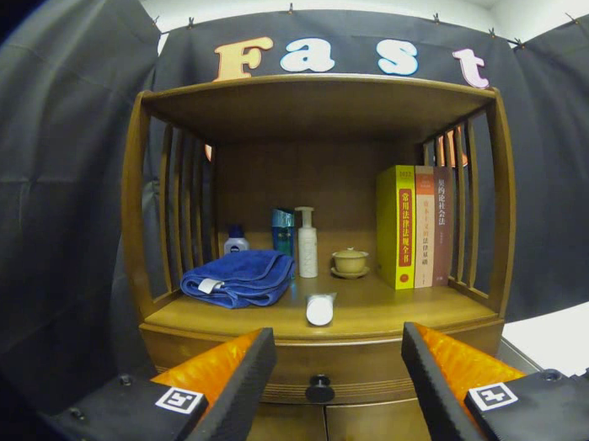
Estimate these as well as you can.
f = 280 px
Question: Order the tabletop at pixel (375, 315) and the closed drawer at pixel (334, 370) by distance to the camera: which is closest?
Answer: the closed drawer

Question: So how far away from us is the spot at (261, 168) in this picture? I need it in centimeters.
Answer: 71.3 centimeters

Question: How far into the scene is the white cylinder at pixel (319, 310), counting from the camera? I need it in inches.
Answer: 14.9 inches

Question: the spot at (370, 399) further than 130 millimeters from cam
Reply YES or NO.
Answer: YES

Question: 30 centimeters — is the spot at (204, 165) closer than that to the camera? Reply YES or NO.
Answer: NO

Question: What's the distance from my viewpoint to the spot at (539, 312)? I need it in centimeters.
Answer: 82.8 centimeters

